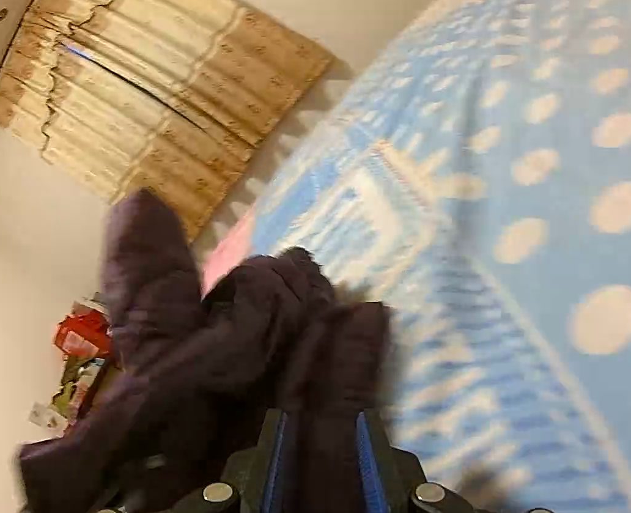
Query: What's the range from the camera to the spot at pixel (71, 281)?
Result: approx. 2.33 m
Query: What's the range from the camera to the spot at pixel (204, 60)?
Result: approx. 1.77 m
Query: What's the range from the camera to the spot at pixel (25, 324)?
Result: approx. 1.90 m
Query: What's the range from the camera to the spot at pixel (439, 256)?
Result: approx. 0.23 m
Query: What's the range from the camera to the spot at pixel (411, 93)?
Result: approx. 0.52 m
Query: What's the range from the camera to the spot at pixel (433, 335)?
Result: approx. 0.19 m
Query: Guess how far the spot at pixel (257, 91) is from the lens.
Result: approx. 1.85 m
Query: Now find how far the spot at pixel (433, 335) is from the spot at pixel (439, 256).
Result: approx. 0.06 m
